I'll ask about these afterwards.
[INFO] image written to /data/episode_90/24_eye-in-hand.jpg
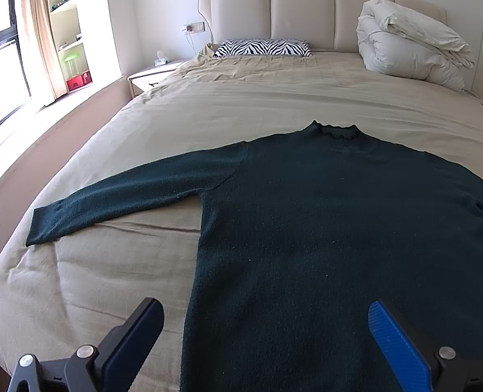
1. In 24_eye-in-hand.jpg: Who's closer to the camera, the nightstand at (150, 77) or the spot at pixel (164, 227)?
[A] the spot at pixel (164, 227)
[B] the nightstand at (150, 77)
A
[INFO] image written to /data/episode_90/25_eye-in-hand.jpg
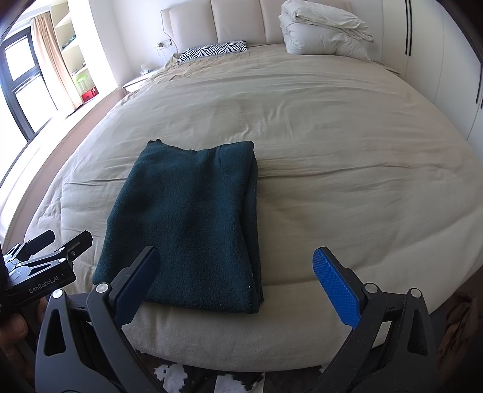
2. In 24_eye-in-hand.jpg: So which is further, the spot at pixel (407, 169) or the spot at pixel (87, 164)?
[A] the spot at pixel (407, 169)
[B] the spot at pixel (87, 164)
B
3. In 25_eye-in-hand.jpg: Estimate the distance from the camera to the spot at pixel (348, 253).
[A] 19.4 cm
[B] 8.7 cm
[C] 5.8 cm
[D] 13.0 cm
A
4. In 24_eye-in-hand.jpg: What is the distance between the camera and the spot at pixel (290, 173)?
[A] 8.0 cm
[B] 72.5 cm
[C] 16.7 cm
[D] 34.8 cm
D
